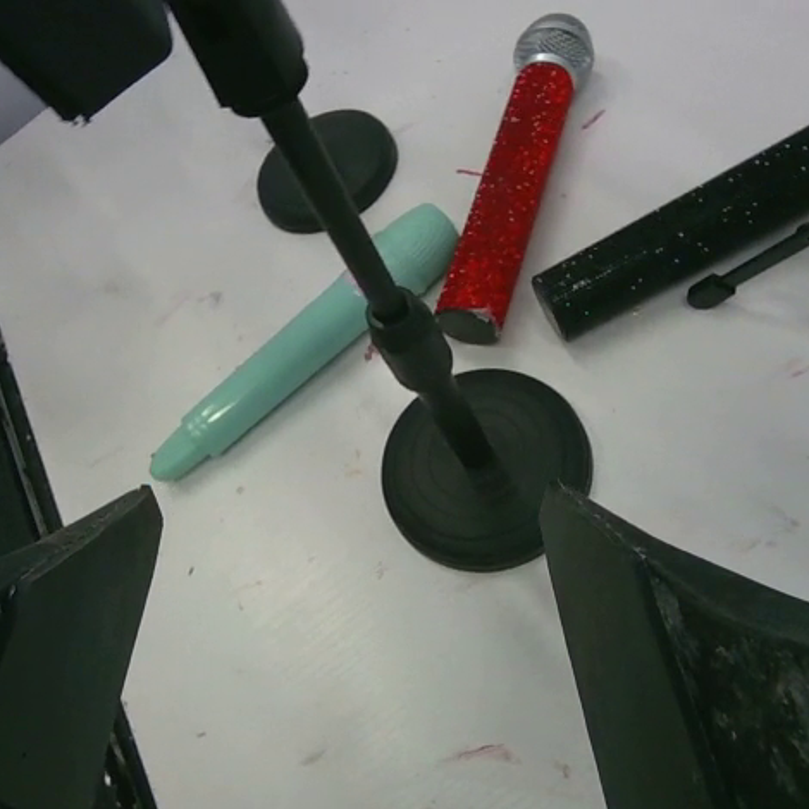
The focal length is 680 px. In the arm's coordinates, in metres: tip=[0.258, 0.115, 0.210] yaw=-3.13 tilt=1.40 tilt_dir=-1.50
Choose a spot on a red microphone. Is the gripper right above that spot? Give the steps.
Red microphone: at (553, 55)
Where the gripper would land: (506, 657)
Error right in the image ≈ 0.076 m
Error up in the image ≈ 0.346 m
Image right, in the arm's axes = (cos(yaw), sin(yaw)) = (cos(-3.13), sin(-3.13)) = (-1.000, -0.012)
Image up, in the arm's axes = (-sin(yaw), cos(yaw)) = (0.012, -1.000)
Move = error right × image right + error up × image up = 0.076 × (-1.000, -0.012) + 0.346 × (0.012, -1.000) = (-0.072, -0.347) m
Goal = tip + move = (0.258, 0.115) + (-0.072, -0.347) = (0.186, -0.232) m
Distance to move = √((-0.072)² + (-0.347)²) = 0.354 m
Lined up (within 0.02 m)? 0.354 ≥ 0.02, so no
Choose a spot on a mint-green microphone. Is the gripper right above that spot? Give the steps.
Mint-green microphone: at (415, 248)
Where the gripper would land: (506, 657)
Error right in the image ≈ -0.021 m
Error up in the image ≈ 0.222 m
Image right, in the arm's axes = (cos(yaw), sin(yaw)) = (cos(-3.13), sin(-3.13)) = (-1.000, -0.012)
Image up, in the arm's axes = (-sin(yaw), cos(yaw)) = (0.012, -1.000)
Move = error right × image right + error up × image up = -0.021 × (-1.000, -0.012) + 0.222 × (0.012, -1.000) = (0.024, -0.222) m
Goal = tip + move = (0.258, 0.115) + (0.024, -0.222) = (0.282, -0.107) m
Distance to move = √(0.024² + (-0.222)²) = 0.223 m
Lined up (within 0.02 m)? 0.223 ≥ 0.02, so no
